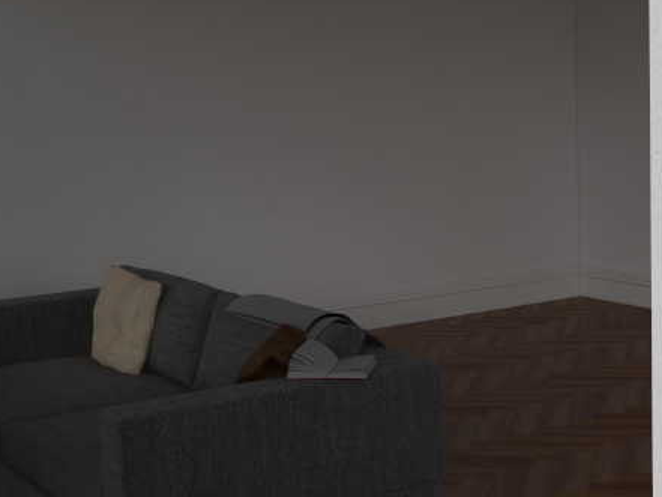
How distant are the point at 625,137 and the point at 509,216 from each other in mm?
989

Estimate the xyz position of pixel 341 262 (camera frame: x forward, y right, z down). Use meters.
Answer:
(8.75, 0.07, 0.09)

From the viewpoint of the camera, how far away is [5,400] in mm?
5721

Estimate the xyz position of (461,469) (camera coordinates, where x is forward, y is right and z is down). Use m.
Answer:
(5.68, 0.56, 0.95)

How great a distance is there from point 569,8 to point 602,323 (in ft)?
7.81

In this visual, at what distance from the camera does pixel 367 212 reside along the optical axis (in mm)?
8813

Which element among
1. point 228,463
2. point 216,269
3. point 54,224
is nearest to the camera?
point 228,463

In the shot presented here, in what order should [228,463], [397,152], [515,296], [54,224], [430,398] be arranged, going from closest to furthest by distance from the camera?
[228,463]
[430,398]
[54,224]
[397,152]
[515,296]

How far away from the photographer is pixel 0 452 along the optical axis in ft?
17.9

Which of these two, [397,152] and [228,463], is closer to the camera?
[228,463]

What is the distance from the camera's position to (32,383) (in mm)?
5973

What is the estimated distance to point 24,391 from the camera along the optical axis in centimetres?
583

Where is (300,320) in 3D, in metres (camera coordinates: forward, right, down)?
(5.10, -0.11, 0.28)

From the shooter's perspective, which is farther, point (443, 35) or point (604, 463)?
point (443, 35)

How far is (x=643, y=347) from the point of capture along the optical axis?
790 cm

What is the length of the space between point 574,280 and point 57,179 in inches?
156

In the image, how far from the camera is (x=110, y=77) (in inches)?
309

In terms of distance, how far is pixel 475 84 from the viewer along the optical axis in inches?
361

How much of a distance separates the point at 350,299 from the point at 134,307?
287 centimetres

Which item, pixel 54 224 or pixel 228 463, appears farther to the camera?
pixel 54 224

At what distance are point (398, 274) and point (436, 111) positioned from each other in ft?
3.71

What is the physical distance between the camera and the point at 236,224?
27.4 ft

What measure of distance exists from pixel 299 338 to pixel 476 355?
10.2 feet
